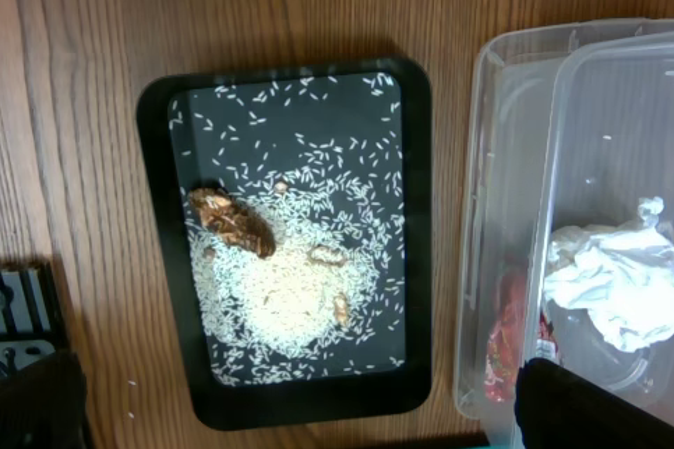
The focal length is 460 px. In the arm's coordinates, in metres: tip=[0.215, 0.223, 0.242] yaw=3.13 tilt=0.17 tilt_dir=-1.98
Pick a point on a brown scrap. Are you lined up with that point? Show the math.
Brown scrap: pixel (232, 221)
Going straight down, the gripper lands at: (279, 162)
Error right in the picture: about -0.035 m
Error up in the picture: about -0.040 m
Picture right, in the arm's axes = (cos(yaw), sin(yaw)) = (cos(3.13), sin(3.13)) = (-1.000, 0.012)
Picture up, in the arm's axes = (-sin(yaw), cos(yaw)) = (-0.012, -1.000)
Move = error right * picture right + error up * picture up = -0.035 * (-1.000, 0.012) + (-0.040) * (-0.012, -1.000) = (0.035, 0.040) m
Goal = tip + move = (0.215, 0.223) + (0.035, 0.040) = (0.250, 0.263) m
Distance to move = sqrt(0.035^2 + 0.040^2) = 0.053 m
Lined up (within 0.02 m)? 0.053 >= 0.02, so no
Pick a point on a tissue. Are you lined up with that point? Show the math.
Tissue: pixel (613, 264)
Going straight down, the gripper lands at: (279, 162)
Error right in the picture: about 0.228 m
Error up in the picture: about -0.059 m
Picture right, in the arm's axes = (cos(yaw), sin(yaw)) = (cos(3.13), sin(3.13)) = (-1.000, 0.012)
Picture up, in the arm's axes = (-sin(yaw), cos(yaw)) = (-0.012, -1.000)
Move = error right * picture right + error up * picture up = 0.228 * (-1.000, 0.012) + (-0.059) * (-0.012, -1.000) = (-0.227, 0.062) m
Goal = tip + move = (0.215, 0.223) + (-0.227, 0.062) = (-0.012, 0.285) m
Distance to move = sqrt((-0.227)^2 + 0.062^2) = 0.235 m
Lined up (within 0.02 m)? 0.235 >= 0.02, so no
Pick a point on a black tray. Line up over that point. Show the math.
Black tray: pixel (383, 391)
Going straight down, the gripper lands at: (279, 162)
Error right in the picture: about 0.089 m
Error up in the picture: about -0.199 m
Picture right, in the arm's axes = (cos(yaw), sin(yaw)) = (cos(3.13), sin(3.13)) = (-1.000, 0.012)
Picture up, in the arm's axes = (-sin(yaw), cos(yaw)) = (-0.012, -1.000)
Move = error right * picture right + error up * picture up = 0.089 * (-1.000, 0.012) + (-0.199) * (-0.012, -1.000) = (-0.087, 0.200) m
Goal = tip + move = (0.215, 0.223) + (-0.087, 0.200) = (0.128, 0.423) m
Distance to move = sqrt((-0.087)^2 + 0.200^2) = 0.218 m
Lined up before moving (within 0.02 m)? 0.218 >= 0.02, so no
